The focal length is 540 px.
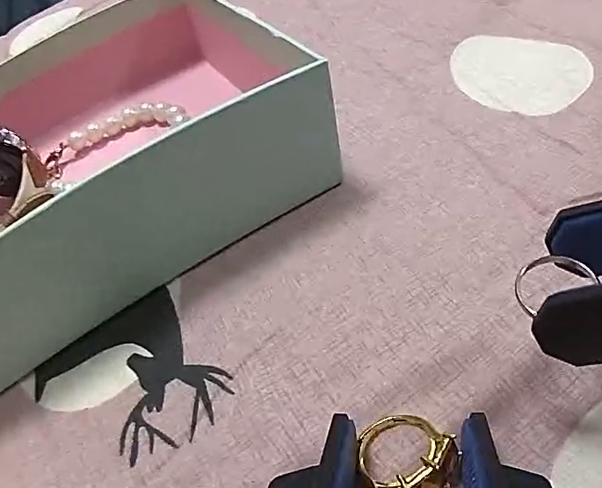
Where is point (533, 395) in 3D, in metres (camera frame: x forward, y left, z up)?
(0.121, -0.057, -0.037)

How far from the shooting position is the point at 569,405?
0.380 feet

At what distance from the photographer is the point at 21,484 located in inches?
5.28

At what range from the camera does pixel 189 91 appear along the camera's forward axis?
0.855ft

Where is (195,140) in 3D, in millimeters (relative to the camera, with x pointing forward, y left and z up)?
(151, 31, 29)

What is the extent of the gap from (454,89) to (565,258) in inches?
5.14

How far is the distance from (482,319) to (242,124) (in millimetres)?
88

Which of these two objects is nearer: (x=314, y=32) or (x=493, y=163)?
(x=493, y=163)

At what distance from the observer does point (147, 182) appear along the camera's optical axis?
0.15m

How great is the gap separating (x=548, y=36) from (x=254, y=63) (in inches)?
5.92

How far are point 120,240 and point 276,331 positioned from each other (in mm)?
54

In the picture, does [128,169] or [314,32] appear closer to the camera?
[128,169]

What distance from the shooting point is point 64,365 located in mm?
163

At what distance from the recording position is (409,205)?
179 millimetres

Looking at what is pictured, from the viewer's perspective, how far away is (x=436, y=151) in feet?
0.64

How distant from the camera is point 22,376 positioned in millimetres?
163

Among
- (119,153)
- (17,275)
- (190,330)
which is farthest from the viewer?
(119,153)

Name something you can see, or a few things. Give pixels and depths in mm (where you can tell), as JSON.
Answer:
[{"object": "pale green box", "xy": [100, 287], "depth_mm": 162}, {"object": "chunky gold ring", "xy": [409, 468]}, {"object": "pearl bracelet", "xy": [127, 124]}]
